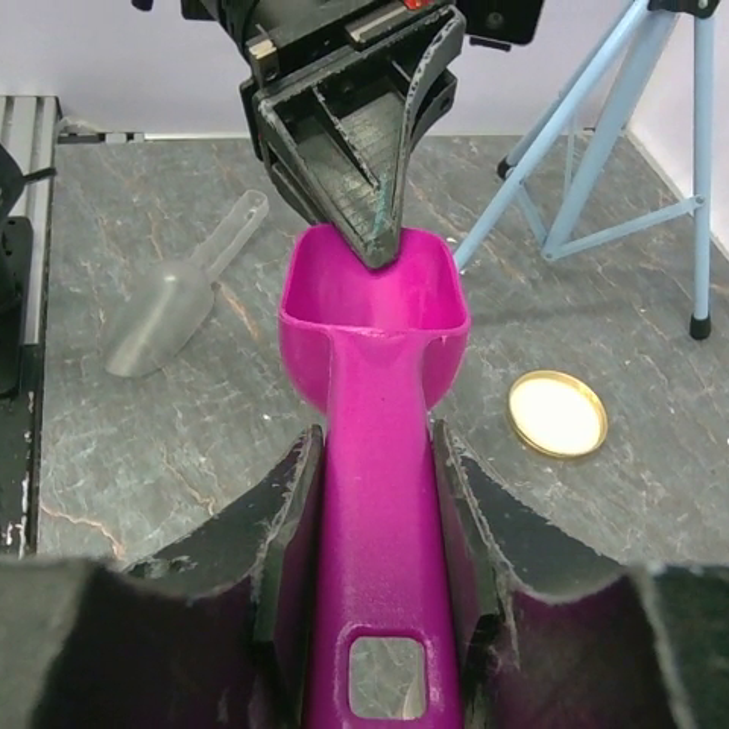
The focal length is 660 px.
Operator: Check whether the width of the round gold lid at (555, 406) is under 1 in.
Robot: Nope.
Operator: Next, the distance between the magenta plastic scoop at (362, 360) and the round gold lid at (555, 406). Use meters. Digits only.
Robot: 0.443
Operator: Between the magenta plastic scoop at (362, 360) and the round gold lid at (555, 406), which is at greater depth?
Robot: round gold lid
